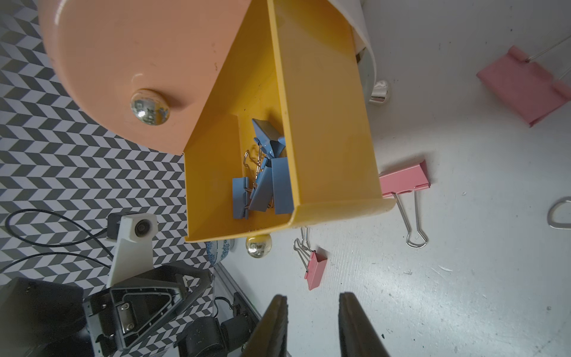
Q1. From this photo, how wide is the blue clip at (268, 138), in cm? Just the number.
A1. 2.4

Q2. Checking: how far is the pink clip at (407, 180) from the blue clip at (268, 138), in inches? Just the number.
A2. 5.6

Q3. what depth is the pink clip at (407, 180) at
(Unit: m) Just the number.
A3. 0.196

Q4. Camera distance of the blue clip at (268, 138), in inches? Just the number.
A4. 7.8

